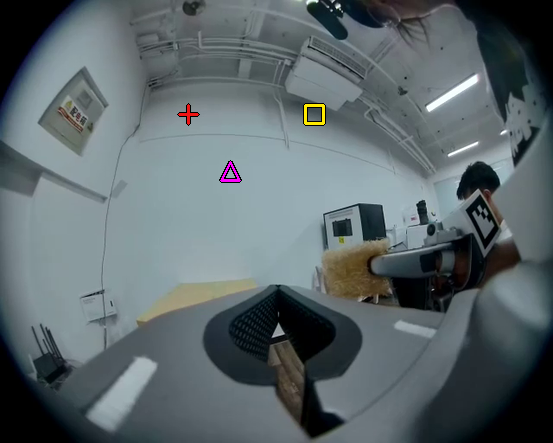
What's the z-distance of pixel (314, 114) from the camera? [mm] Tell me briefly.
Roughly 1637mm.
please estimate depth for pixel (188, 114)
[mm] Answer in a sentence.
The depth is 1065mm.
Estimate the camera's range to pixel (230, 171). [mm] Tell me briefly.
Roughly 1123mm from the viewpoint.
